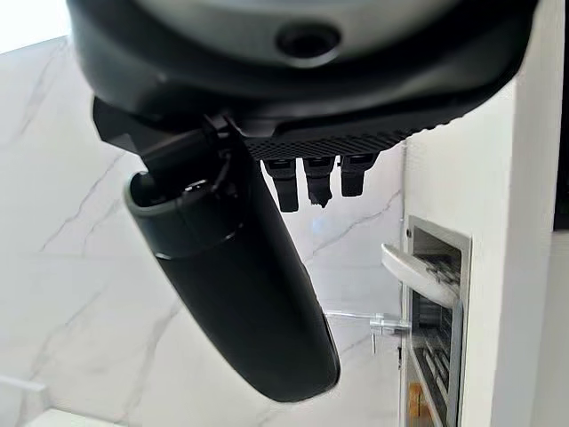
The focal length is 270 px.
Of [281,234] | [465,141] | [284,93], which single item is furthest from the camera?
[465,141]

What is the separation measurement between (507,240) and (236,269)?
0.886ft

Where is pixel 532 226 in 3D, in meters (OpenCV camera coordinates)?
(0.212, 0.004, 0.229)

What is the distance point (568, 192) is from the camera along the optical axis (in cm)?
23.6

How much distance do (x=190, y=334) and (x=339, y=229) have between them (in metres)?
0.598

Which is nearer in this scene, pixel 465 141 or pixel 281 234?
pixel 281 234

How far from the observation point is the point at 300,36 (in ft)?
0.134

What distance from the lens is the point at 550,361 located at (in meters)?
0.257

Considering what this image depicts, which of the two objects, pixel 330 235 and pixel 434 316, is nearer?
pixel 434 316

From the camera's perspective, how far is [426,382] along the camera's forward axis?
0.516m

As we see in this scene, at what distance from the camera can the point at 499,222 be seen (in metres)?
0.242

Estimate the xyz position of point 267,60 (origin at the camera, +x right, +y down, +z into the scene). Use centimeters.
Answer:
(-0.3, -2.6, 4.3)

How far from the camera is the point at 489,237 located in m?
0.258

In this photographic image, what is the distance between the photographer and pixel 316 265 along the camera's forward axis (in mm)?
802

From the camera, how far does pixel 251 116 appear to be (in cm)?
5.3

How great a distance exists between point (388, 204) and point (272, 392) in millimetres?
703

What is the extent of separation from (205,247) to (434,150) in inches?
19.38

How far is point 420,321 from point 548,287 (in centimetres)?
40.0

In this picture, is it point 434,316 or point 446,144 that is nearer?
point 446,144

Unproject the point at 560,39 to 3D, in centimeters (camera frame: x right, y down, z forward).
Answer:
(22.4, -14.7, 21.0)

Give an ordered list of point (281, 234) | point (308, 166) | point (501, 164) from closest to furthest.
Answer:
point (281, 234), point (308, 166), point (501, 164)

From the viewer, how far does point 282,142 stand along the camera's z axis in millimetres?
67

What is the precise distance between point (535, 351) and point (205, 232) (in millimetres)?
321
